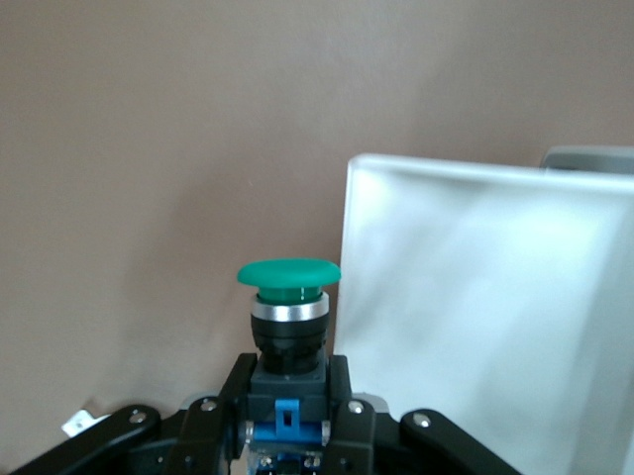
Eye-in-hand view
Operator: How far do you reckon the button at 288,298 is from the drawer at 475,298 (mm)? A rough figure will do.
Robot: 150 millimetres
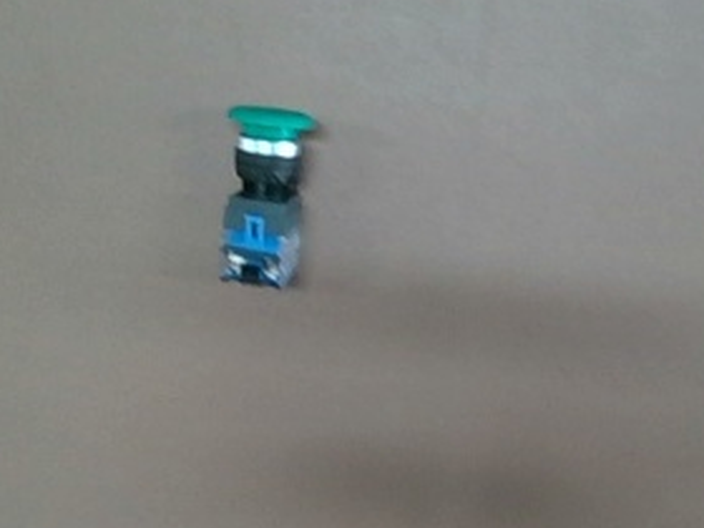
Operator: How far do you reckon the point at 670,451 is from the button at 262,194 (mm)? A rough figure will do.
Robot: 233 millimetres
